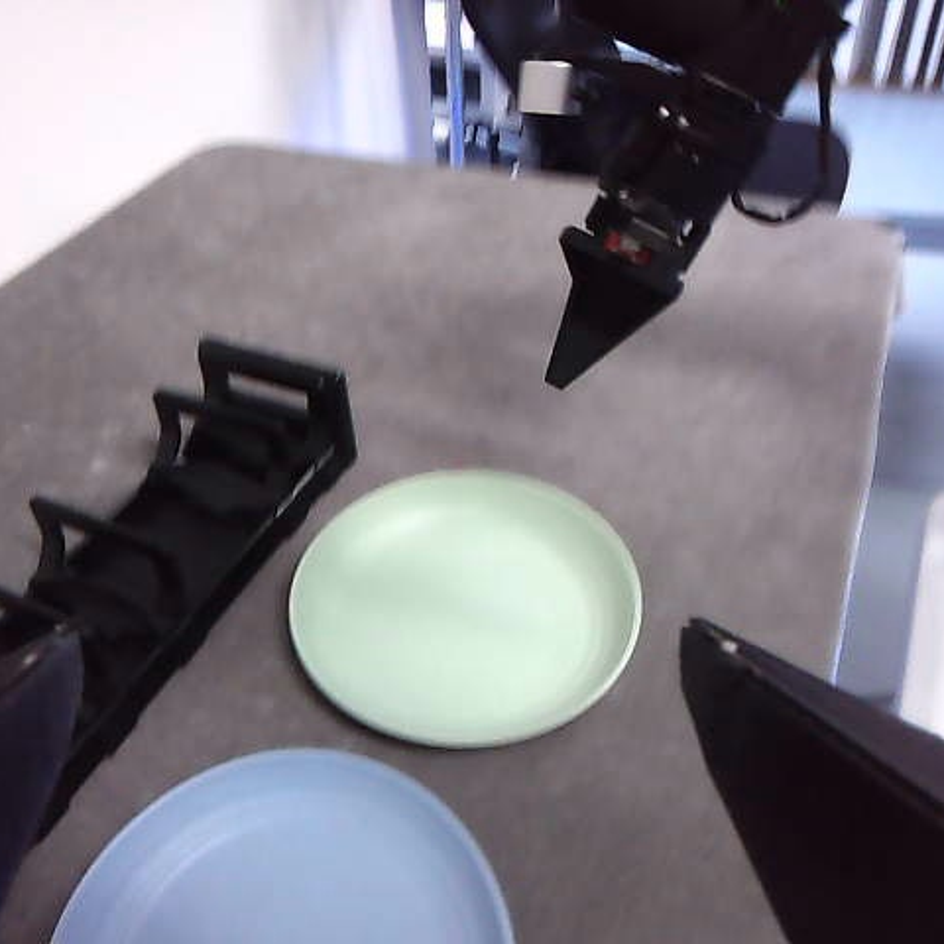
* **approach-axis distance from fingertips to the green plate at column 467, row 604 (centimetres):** 35.7
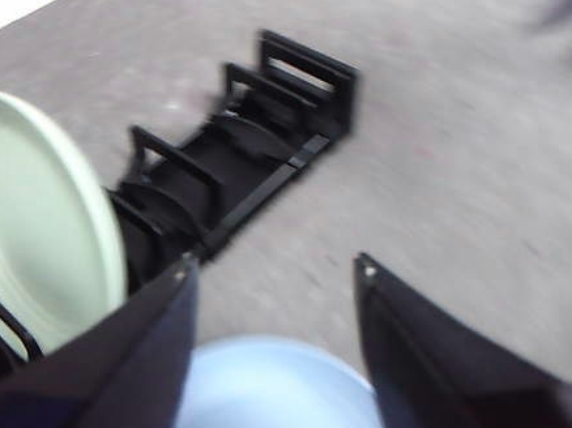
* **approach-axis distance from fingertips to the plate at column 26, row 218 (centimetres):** 26.3
